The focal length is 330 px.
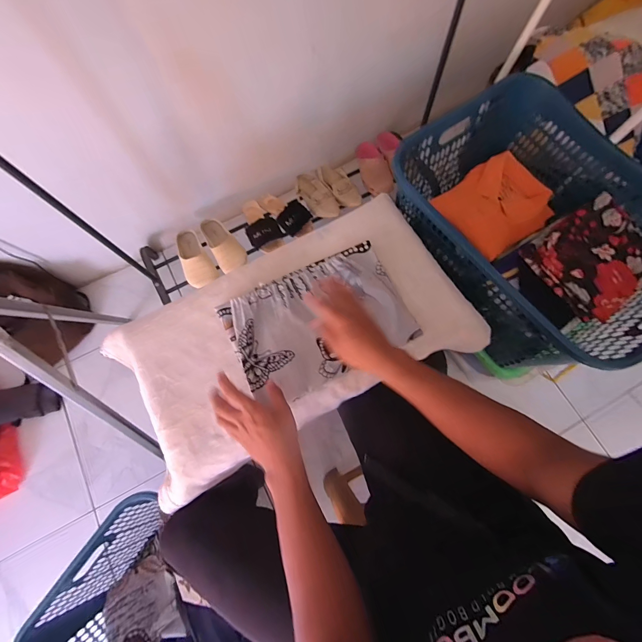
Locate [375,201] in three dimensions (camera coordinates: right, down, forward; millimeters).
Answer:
(117, -256, 707)

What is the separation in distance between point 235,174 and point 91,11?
2.055 feet

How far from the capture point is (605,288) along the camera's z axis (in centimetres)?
67.8

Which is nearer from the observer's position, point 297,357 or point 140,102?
point 297,357

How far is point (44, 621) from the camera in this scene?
736 millimetres

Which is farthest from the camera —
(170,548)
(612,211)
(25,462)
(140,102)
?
(25,462)

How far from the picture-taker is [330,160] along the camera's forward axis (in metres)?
1.337

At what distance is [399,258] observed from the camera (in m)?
0.674

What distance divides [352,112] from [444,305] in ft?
2.941

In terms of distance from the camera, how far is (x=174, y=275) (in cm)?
131.0

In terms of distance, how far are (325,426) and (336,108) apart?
109.9cm

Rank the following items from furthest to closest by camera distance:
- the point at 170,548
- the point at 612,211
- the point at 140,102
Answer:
the point at 140,102 → the point at 612,211 → the point at 170,548

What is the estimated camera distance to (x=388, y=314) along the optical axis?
610mm

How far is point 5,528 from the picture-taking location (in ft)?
3.834

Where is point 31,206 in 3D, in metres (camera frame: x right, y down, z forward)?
(-0.898, -0.354, 1.019)

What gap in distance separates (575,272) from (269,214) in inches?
36.31

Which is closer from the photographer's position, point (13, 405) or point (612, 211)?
point (612, 211)

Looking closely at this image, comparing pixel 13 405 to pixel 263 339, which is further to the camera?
pixel 13 405

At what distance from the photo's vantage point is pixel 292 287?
62.6 cm

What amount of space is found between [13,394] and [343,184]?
4.454 ft

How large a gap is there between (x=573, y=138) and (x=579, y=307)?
15.05 inches

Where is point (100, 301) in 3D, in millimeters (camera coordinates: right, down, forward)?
(-864, -77, 1285)

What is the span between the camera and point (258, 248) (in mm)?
1144
